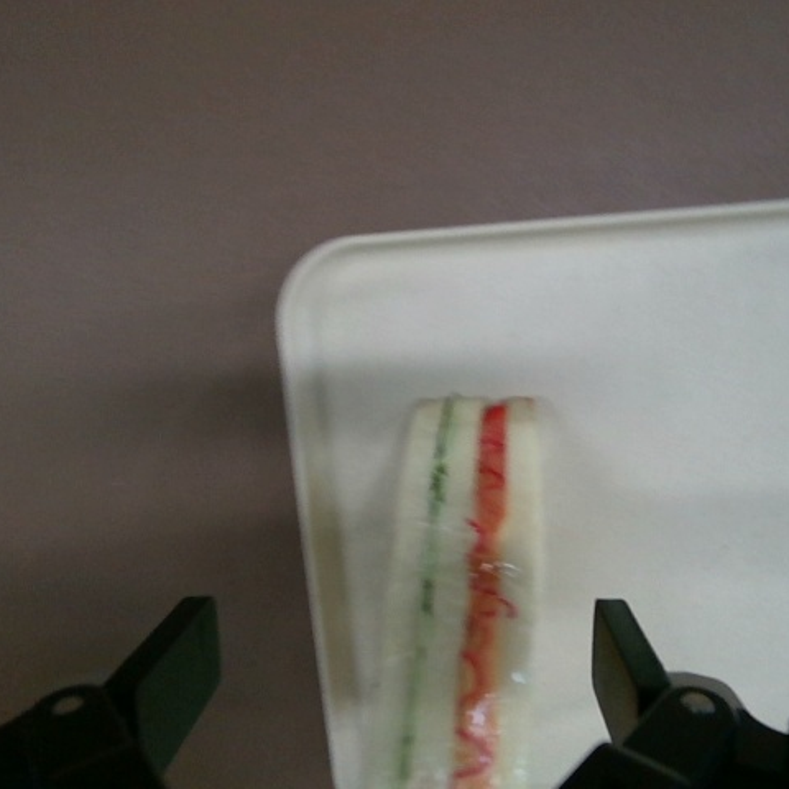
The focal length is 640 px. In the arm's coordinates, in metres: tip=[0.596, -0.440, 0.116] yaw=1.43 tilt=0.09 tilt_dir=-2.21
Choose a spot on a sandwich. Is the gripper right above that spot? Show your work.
Sandwich: at (470, 594)
Going straight down, the gripper lands at: (437, 527)
Offset right in the image ≈ 0.012 m
Offset up in the image ≈ -0.016 m
Image right, in the arm's axes = (cos(yaw), sin(yaw)) = (cos(1.43), sin(1.43)) = (0.140, 0.990)
Image up, in the arm's axes = (-sin(yaw), cos(yaw)) = (-0.990, 0.140)
Move = offset right · image right + offset up · image up = 0.012 · (0.140, 0.990) + (-0.016) · (-0.990, 0.140) = (0.018, 0.010) m
Target = tip + move = (0.596, -0.440) + (0.018, 0.010) = (0.614, -0.430) m
Length of the move = √(0.018² + 0.010²) = 0.021 m
Lined up (within 0.02 m)? 0.021 ≥ 0.02, so no
